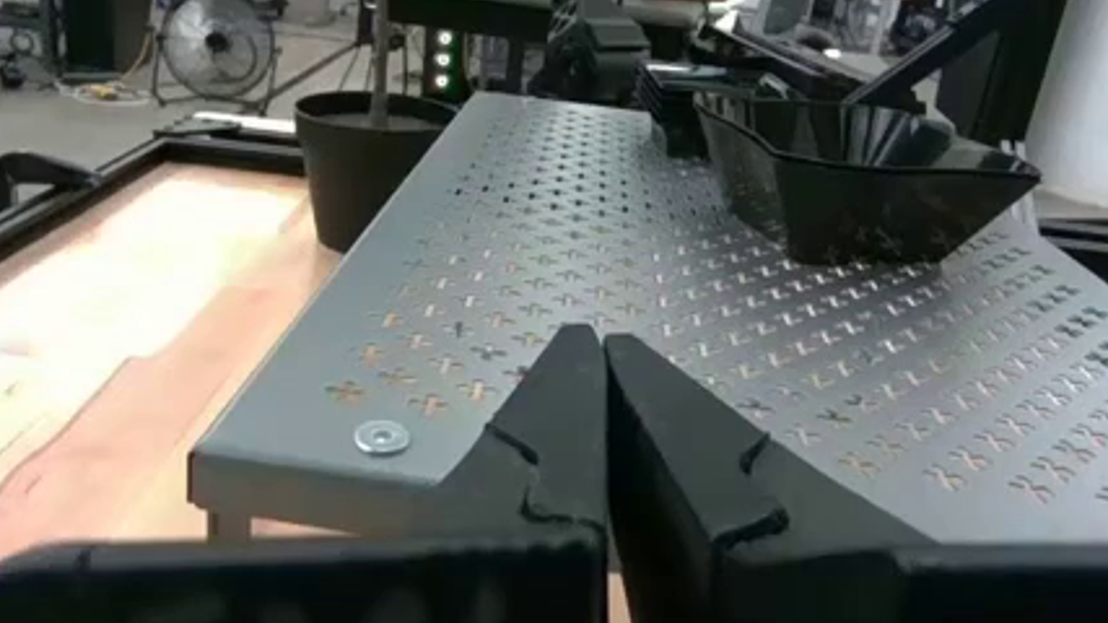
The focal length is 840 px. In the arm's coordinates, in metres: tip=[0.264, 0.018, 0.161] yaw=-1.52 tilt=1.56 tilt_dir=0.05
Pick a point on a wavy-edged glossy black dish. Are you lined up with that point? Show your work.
Wavy-edged glossy black dish: at (857, 183)
Spot straight below the gripper: (577, 565)
Gap right in the picture ≈ 0.087 m
Gap up in the picture ≈ 0.143 m
Picture right, in the arm's axes = (cos(yaw), sin(yaw)) = (cos(-1.52), sin(-1.52)) = (0.051, -0.999)
Picture up, in the arm's axes = (-sin(yaw), cos(yaw)) = (0.999, 0.051)
Move = gap right × picture right + gap up × picture up = 0.087 × (0.051, -0.999) + 0.143 × (0.999, 0.051) = (0.147, -0.080) m
Target = tip + move = (0.264, 0.018) + (0.147, -0.080) = (0.411, -0.062) m
Length of the move = √(0.147² + (-0.080)²) = 0.167 m
Lined up (within 0.02 m)? 0.167 ≥ 0.02, so no
